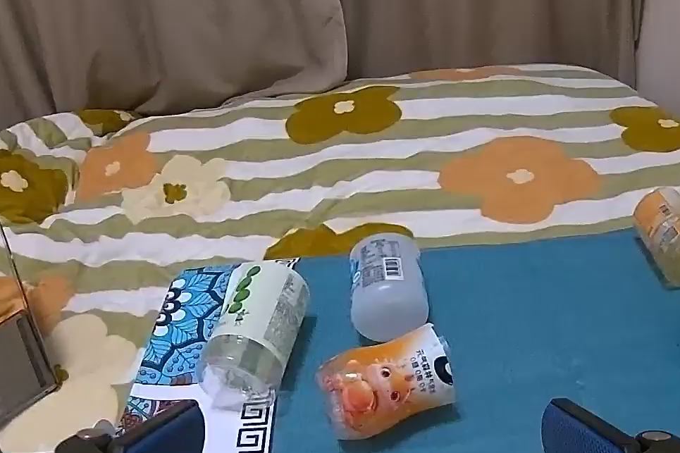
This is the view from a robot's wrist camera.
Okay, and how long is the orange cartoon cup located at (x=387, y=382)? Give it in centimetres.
8.3 centimetres
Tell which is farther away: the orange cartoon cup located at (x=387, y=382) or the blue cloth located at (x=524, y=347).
The blue cloth
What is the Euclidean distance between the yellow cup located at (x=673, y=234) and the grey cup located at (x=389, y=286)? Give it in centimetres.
26.0 centimetres
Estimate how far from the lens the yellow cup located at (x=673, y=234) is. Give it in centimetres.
41.2 centimetres
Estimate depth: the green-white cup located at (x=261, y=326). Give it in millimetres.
376 millimetres
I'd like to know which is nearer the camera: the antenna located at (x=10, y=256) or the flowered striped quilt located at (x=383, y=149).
The antenna
